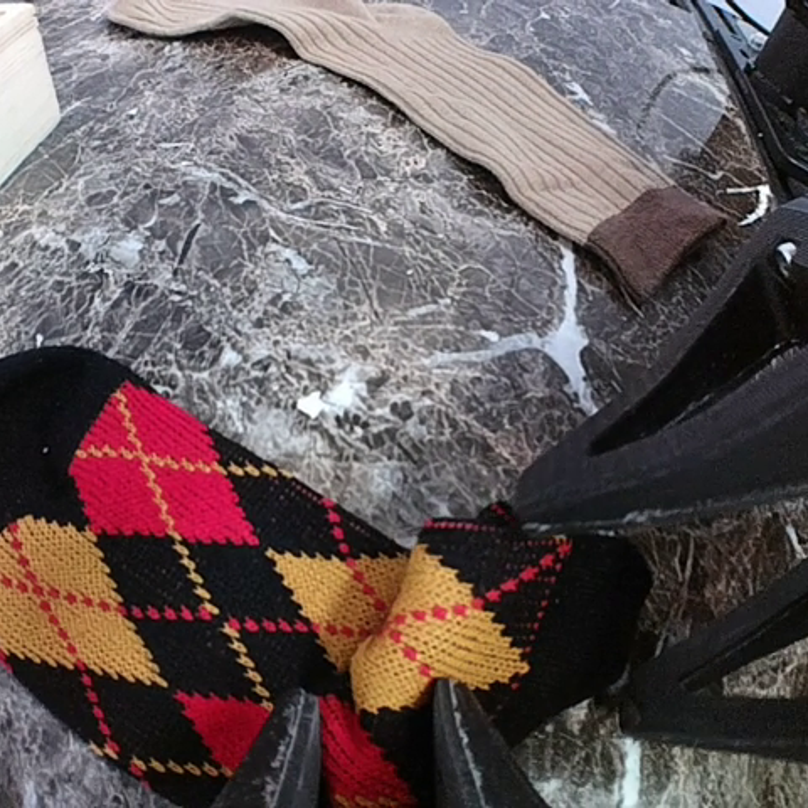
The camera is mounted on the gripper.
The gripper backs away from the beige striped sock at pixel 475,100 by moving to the left.
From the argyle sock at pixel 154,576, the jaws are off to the right as seen in the photo.
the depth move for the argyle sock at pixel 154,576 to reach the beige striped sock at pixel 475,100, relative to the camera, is farther
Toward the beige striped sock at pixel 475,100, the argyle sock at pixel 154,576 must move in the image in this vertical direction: up.
